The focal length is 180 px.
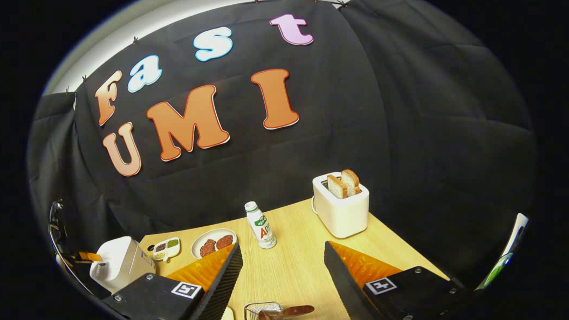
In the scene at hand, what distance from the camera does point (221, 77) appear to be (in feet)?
2.094

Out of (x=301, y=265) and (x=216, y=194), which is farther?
(x=216, y=194)

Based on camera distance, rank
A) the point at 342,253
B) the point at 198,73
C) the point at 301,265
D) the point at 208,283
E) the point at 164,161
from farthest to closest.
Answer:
1. the point at 164,161
2. the point at 198,73
3. the point at 301,265
4. the point at 342,253
5. the point at 208,283

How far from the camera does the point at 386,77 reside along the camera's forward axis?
67.3 cm

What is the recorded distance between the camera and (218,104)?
670 millimetres

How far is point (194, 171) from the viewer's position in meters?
0.728

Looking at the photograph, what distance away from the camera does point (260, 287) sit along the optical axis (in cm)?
32.0

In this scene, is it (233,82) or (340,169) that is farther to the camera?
(340,169)

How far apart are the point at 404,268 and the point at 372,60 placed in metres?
1.036

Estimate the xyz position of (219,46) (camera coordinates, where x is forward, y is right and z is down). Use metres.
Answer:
(0.590, -0.291, -0.602)

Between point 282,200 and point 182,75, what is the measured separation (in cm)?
84.4

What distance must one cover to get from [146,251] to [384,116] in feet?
4.843

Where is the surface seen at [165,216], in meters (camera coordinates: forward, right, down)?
(0.763, -0.675, 0.357)

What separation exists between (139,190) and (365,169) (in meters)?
1.261

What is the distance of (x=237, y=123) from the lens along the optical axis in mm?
707

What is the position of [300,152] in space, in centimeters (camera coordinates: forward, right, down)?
(78.8, 7.4, -3.8)

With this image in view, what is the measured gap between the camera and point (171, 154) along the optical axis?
2.245 ft

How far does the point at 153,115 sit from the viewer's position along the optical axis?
2.015 ft

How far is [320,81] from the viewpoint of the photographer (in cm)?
71.3

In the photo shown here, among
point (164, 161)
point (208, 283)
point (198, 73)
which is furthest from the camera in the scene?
point (164, 161)

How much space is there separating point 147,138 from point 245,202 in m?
0.623

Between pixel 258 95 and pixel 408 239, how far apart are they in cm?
118.3

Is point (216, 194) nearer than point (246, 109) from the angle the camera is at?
No
